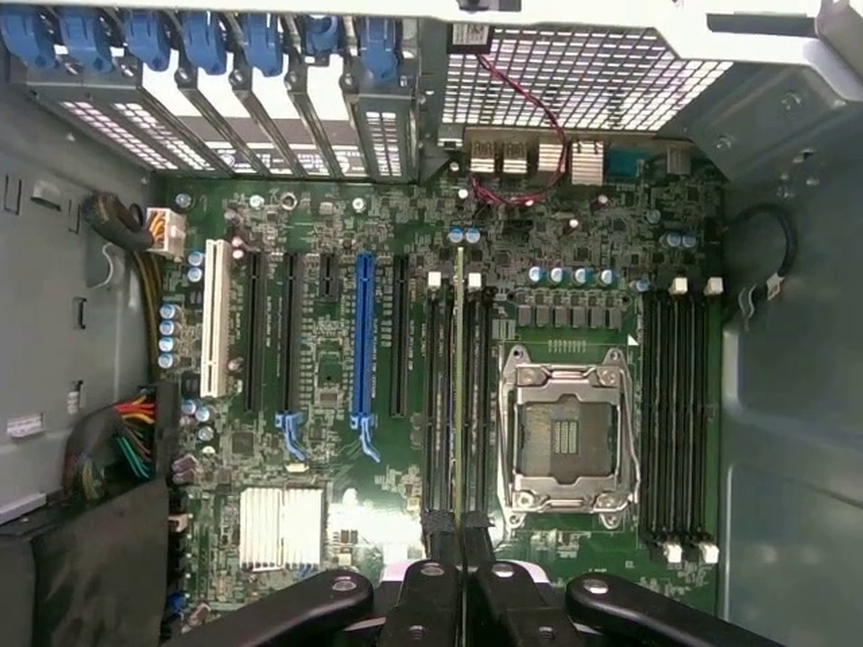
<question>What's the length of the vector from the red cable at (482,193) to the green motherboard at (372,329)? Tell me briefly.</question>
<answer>Roughly 98mm.</answer>
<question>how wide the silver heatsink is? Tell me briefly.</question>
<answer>45mm, roughly.</answer>
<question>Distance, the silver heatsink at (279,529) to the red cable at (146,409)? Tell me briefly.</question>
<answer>I get 95mm.</answer>
